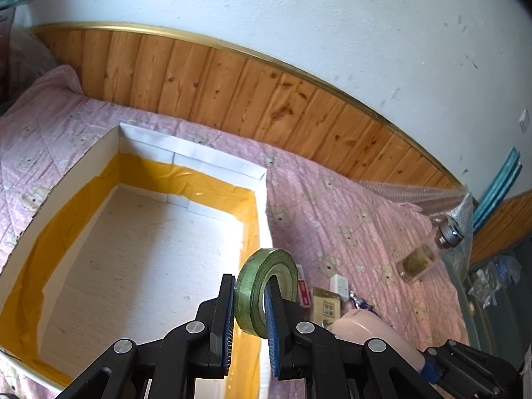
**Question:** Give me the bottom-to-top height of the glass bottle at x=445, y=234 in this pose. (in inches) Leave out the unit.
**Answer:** 7

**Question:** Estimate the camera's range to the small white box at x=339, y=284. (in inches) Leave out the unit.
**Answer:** 14

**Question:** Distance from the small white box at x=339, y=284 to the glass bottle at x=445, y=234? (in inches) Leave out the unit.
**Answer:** 11

